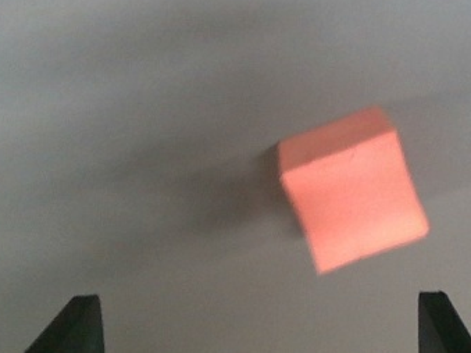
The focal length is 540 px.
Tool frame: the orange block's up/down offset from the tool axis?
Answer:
Around 0.5 centimetres up, I think.
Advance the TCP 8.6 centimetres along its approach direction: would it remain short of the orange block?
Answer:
Yes.
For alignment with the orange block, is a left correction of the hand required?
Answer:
No.
